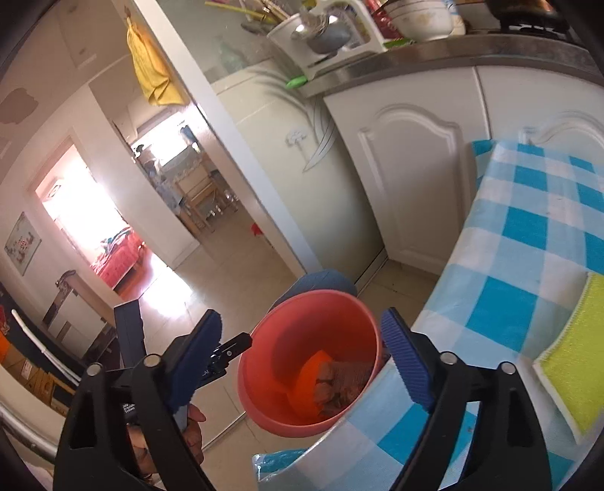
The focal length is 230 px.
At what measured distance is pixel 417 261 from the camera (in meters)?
0.754

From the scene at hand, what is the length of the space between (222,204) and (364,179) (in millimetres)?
2352

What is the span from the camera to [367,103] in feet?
1.483

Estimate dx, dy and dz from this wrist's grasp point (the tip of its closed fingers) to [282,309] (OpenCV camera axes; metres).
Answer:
(-0.037, 0.061, 0.246)

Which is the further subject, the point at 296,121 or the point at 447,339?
the point at 296,121

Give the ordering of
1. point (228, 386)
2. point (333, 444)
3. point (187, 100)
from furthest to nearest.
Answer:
point (228, 386) > point (187, 100) > point (333, 444)

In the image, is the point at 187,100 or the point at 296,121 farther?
the point at 296,121

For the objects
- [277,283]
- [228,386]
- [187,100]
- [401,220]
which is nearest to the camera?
[187,100]

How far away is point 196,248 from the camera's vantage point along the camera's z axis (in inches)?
93.92

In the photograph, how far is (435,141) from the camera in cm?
39.8

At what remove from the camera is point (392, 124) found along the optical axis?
0.451 meters

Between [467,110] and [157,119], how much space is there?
4.786 metres

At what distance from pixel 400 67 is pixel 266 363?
1.967ft

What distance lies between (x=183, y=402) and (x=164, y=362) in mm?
17

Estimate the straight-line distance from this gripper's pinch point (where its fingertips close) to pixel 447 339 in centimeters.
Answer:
11.9

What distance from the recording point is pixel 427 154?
440mm

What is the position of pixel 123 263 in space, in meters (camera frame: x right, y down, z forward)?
(-3.045, 0.223, 3.059)

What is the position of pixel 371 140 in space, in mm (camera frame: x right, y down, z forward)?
(173, -282, 532)

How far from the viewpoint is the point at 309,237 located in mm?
747

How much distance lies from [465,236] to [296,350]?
35.8 centimetres

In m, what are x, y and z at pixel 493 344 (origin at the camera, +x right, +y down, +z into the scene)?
(0.145, 0.072, 0.122)

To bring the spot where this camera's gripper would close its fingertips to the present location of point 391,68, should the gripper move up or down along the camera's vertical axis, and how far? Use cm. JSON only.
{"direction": "up", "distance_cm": 38.8}

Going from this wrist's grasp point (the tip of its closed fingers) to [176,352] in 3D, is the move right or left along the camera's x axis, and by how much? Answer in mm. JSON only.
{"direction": "left", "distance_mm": 50}

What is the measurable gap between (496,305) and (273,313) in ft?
1.042

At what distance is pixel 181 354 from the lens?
0.073m

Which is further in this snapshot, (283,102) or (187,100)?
(283,102)

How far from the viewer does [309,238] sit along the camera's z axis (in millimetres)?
748
